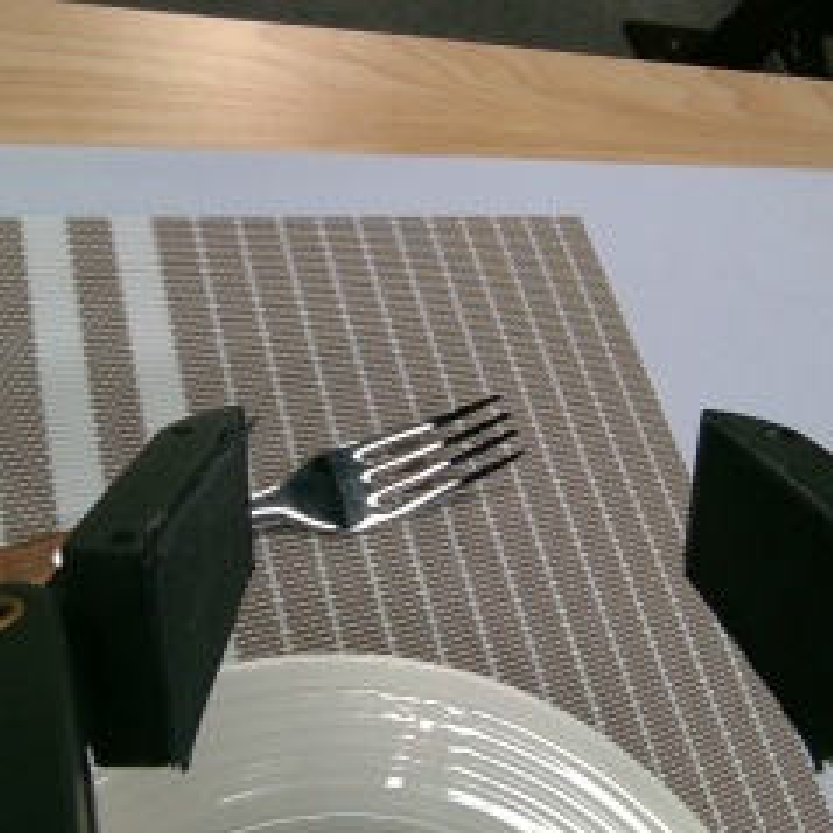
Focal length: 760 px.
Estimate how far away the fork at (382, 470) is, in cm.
20.8
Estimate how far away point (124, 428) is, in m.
0.186
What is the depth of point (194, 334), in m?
0.203
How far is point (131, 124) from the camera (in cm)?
25.1
